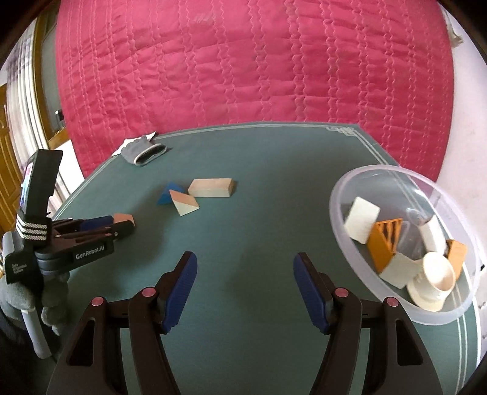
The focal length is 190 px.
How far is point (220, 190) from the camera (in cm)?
24.9
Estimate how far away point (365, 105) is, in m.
0.419
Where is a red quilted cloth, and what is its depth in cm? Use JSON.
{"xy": [141, 67], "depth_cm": 41.6}
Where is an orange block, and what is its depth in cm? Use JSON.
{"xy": [384, 233], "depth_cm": 13.6}
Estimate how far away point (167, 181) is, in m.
0.309
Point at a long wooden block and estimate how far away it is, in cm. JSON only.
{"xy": [201, 187], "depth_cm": 25.5}
